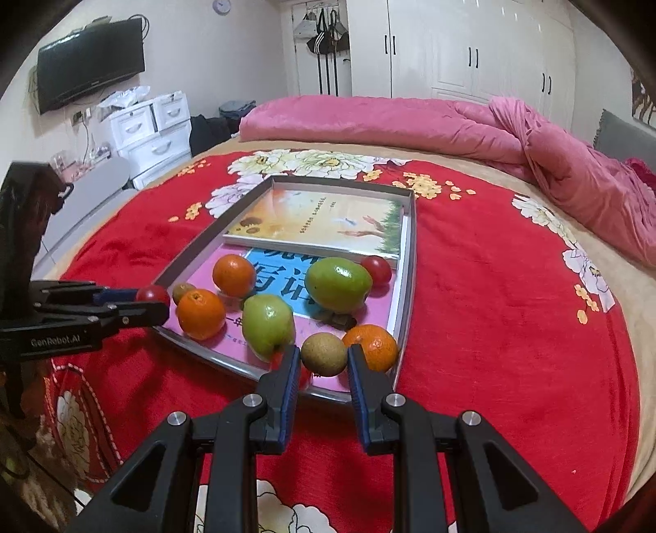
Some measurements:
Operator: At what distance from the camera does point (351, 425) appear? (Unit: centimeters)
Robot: Somewhere near 14.7cm.
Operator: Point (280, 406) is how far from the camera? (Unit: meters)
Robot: The depth is 0.072m.
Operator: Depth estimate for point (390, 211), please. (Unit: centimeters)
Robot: Roughly 31.6cm.
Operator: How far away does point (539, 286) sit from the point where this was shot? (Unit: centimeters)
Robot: Around 20.4cm.
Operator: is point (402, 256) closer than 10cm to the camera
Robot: No
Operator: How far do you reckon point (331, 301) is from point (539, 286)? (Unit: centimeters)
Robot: My estimate is 23.3cm.
